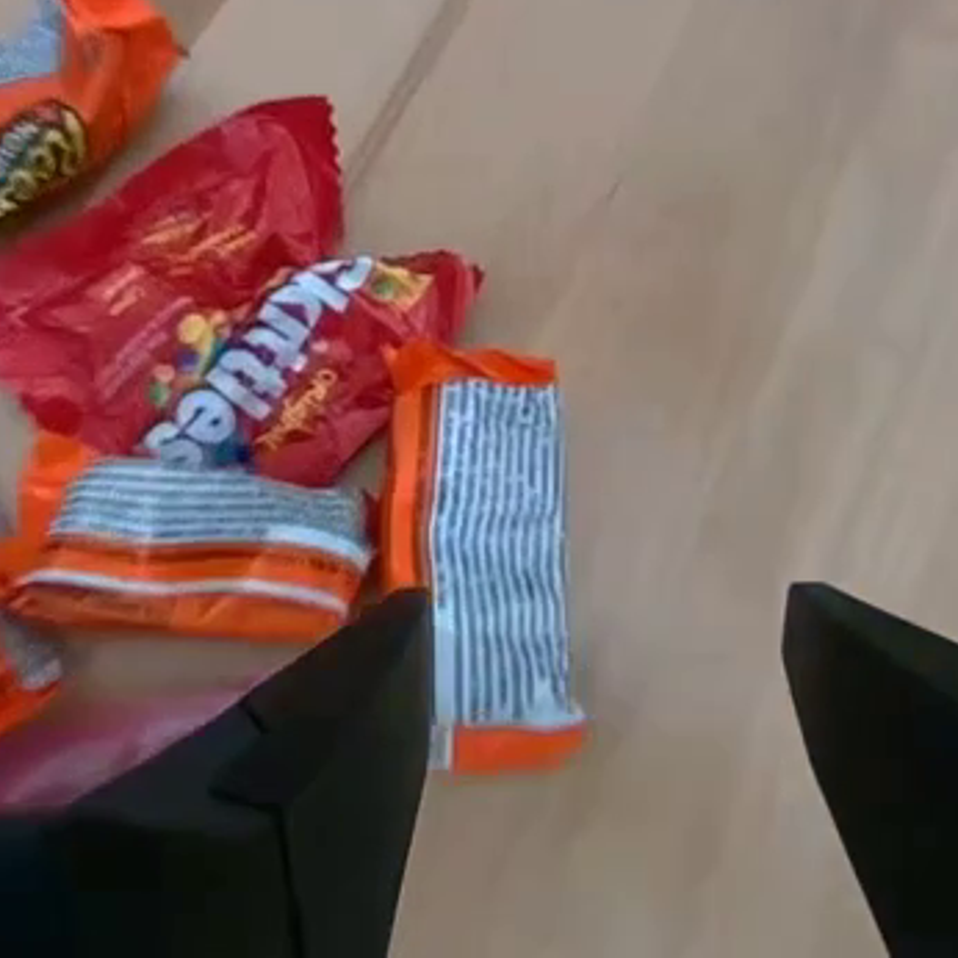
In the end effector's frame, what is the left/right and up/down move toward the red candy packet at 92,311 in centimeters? 9.0 left / 2.4 up
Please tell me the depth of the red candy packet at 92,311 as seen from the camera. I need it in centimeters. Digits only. 16.5
